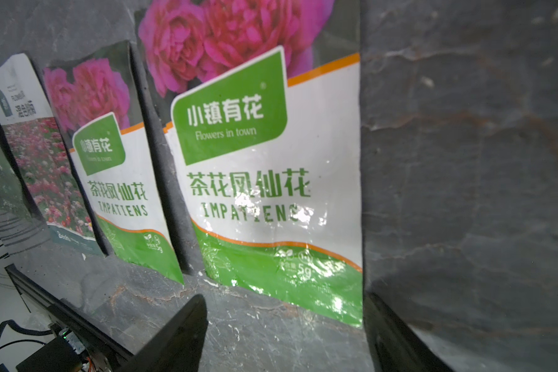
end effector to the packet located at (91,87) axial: 78 mm.
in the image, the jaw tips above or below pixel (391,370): Above.
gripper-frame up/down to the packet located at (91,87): Up: 81 mm.
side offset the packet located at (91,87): Left: 123 mm.
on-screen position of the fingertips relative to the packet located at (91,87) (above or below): Below.
